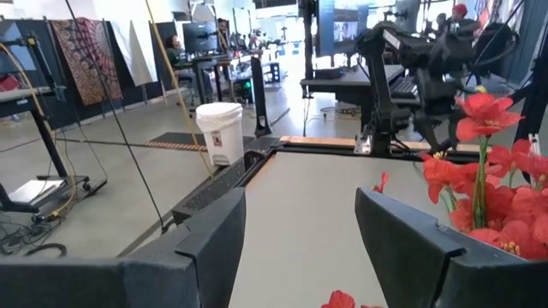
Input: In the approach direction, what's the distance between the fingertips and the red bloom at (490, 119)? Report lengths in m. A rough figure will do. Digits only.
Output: 0.08
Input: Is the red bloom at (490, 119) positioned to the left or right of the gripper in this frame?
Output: right
